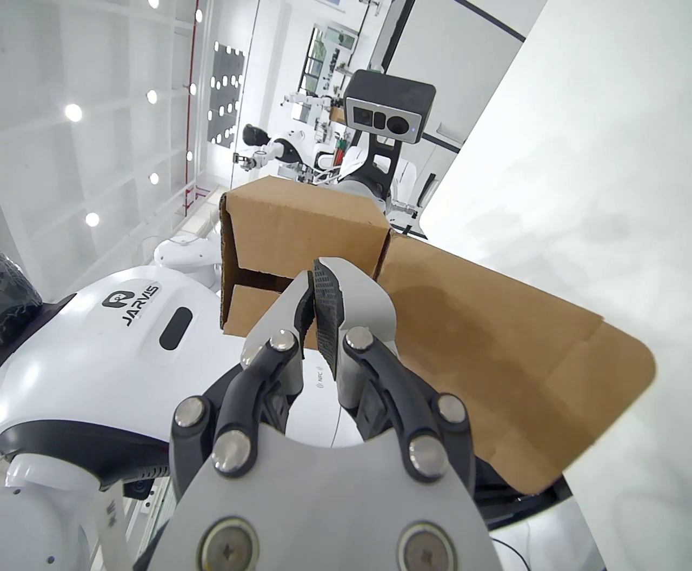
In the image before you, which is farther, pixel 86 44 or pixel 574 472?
pixel 86 44

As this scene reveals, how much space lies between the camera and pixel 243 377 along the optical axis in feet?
0.25

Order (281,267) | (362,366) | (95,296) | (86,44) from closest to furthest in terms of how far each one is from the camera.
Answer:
(362,366) → (281,267) → (95,296) → (86,44)

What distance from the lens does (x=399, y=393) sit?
7.1cm

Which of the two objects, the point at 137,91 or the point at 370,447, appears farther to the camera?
the point at 137,91

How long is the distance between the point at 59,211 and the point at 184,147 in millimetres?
3173

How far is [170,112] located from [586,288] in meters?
6.89

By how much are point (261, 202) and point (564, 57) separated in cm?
61.4

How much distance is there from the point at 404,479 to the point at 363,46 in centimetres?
704.1

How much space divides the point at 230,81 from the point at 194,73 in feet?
2.47

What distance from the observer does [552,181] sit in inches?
15.20

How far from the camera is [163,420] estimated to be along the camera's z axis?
0.28m

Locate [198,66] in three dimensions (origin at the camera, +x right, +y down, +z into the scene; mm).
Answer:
(-2970, -4548, 5419)

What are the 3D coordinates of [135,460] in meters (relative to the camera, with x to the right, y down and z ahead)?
(-0.227, 0.210, 0.282)

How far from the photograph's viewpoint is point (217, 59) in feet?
18.27

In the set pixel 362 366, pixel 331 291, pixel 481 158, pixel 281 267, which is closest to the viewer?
pixel 362 366

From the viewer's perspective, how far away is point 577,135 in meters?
0.36

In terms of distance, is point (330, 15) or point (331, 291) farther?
point (330, 15)

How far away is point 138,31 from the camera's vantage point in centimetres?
384.9

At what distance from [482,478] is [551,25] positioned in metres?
1.11

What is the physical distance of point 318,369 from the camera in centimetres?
43.0

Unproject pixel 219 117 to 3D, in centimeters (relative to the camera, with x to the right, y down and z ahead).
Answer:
(-272.8, -374.0, 604.2)

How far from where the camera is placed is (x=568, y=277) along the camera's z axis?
0.33m
